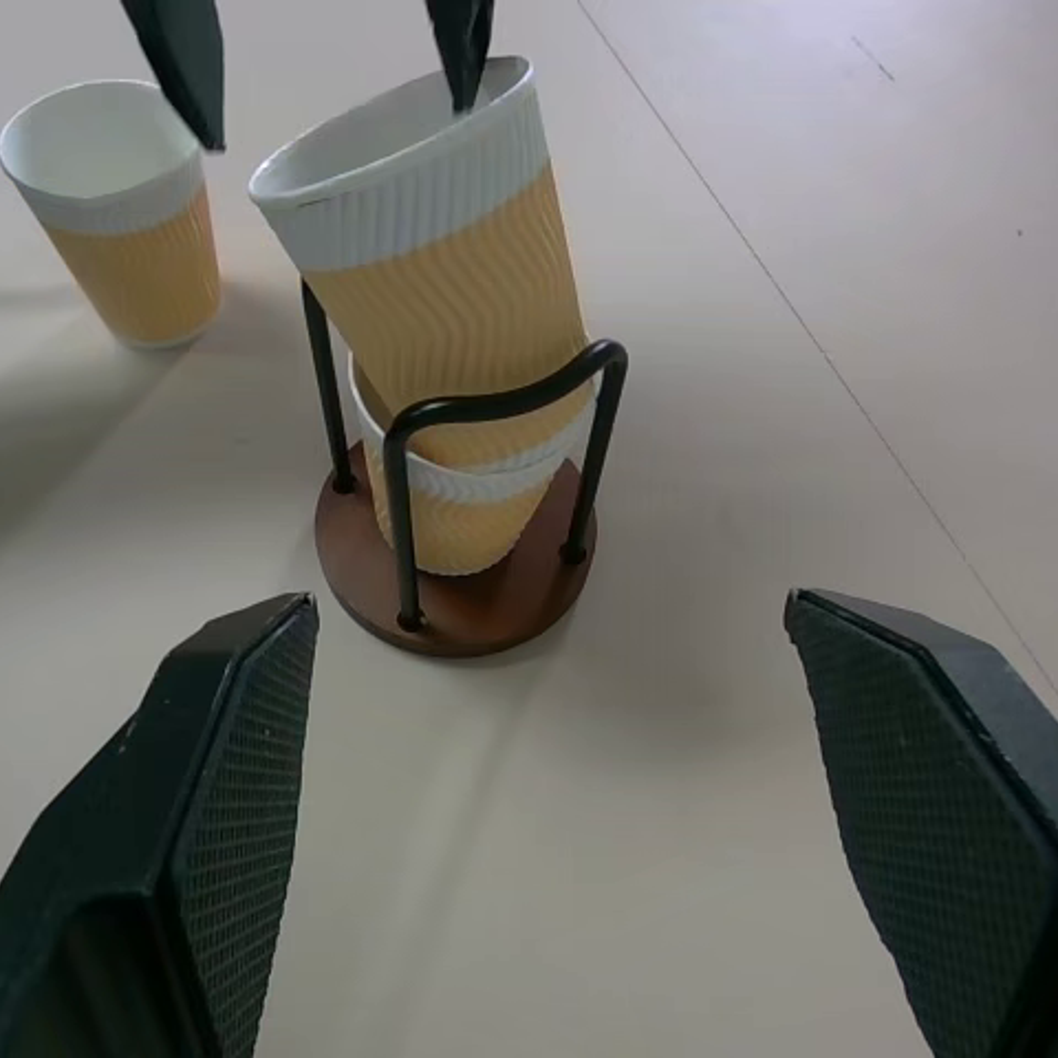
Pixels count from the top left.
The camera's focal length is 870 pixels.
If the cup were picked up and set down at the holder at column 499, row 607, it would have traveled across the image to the right.
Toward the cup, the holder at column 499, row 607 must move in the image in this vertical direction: up.
